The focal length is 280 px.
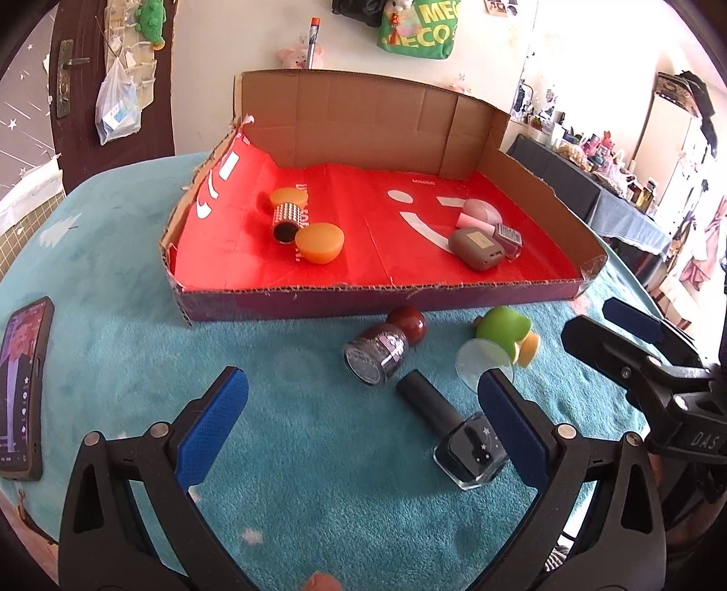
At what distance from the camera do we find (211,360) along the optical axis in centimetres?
14.6

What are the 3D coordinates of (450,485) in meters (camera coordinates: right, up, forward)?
(0.047, -0.102, 0.116)

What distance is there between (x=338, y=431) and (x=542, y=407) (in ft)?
0.457

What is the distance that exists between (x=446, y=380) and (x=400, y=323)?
0.047 metres

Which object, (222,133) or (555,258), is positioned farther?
(222,133)

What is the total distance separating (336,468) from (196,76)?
1524mm

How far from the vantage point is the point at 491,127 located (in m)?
0.335

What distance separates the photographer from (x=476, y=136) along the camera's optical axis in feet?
1.137

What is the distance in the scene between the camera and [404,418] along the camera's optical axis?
0.142 m

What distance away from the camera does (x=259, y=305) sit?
152 mm

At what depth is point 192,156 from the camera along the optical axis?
14.60 inches

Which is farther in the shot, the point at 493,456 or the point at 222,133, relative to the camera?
the point at 222,133

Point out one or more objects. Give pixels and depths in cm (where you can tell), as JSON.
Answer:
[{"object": "studded tube", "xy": [287, 222], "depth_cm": 21.1}, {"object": "red cap", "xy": [407, 324], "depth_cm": 16.5}, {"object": "black polish bottle", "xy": [455, 432], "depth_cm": 12.2}, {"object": "cardboard box", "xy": [364, 298], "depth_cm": 15.9}, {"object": "clear disc", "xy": [482, 359]}, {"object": "green turtle toy", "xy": [505, 325], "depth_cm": 16.4}]

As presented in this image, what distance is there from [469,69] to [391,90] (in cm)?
117.6

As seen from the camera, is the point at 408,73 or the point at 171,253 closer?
the point at 171,253

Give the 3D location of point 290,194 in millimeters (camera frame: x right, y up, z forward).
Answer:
(-68, 93, 254)

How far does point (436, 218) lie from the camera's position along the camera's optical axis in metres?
0.300

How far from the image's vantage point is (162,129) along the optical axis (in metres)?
0.922
